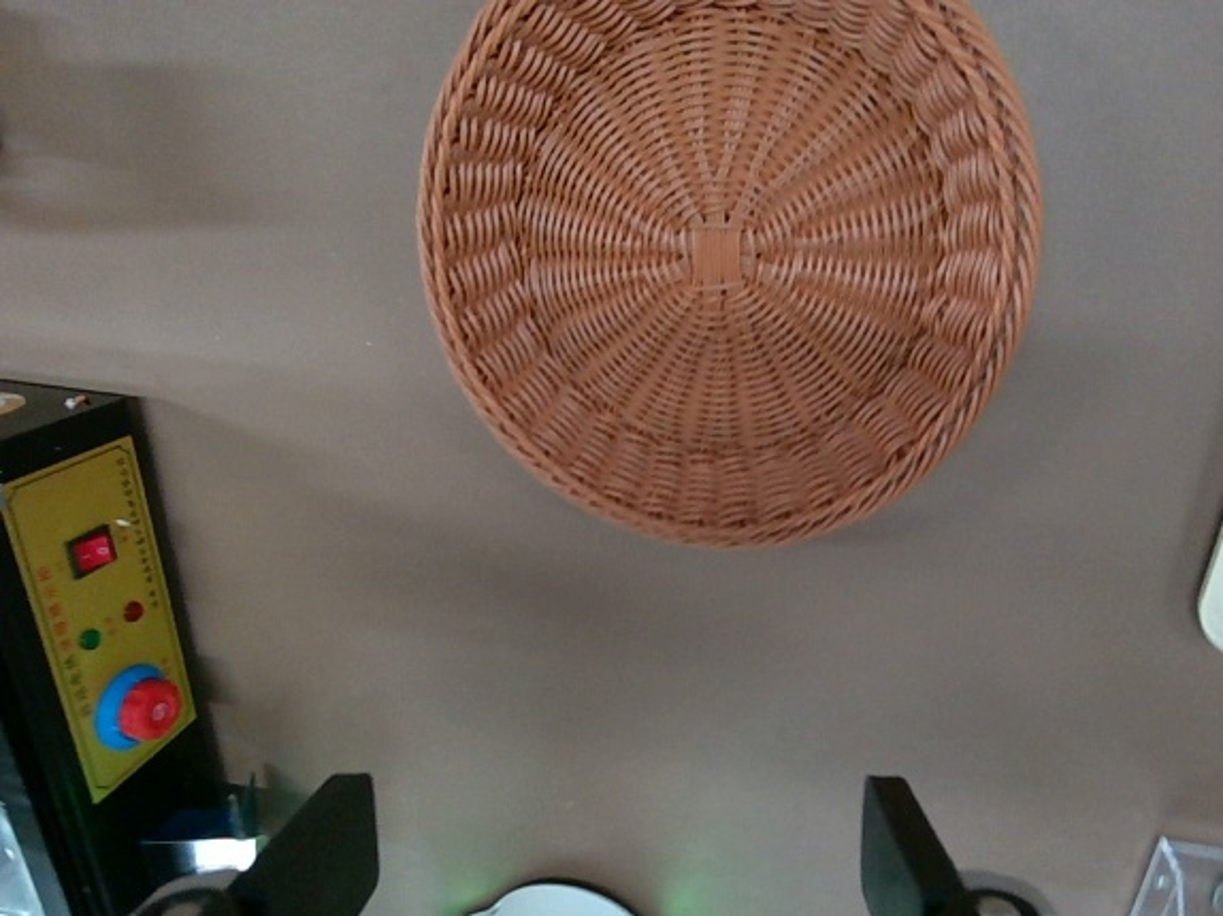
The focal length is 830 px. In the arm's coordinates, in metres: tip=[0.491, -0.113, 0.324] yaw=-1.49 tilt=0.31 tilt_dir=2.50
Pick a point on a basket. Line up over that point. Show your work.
Basket: pixel (731, 233)
Where the gripper would land: (780, 400)
Offset right in the image ≈ -0.027 m
Offset up in the image ≈ 0.086 m
Image right, in the arm's axes = (cos(yaw), sin(yaw)) = (cos(-1.49), sin(-1.49)) = (0.081, -0.997)
Image up, in the arm's axes = (-sin(yaw), cos(yaw)) = (0.997, 0.081)
Move = offset right × image right + offset up × image up = -0.027 × (0.081, -0.997) + 0.086 × (0.997, 0.081) = (0.084, 0.034) m
Goal = tip + move = (0.491, -0.113) + (0.084, 0.034) = (0.575, -0.079) m
Length of the move = √(0.084² + 0.034²) = 0.091 m
Already lined up (within 0.02 m)? 0.091 ≥ 0.02, so no
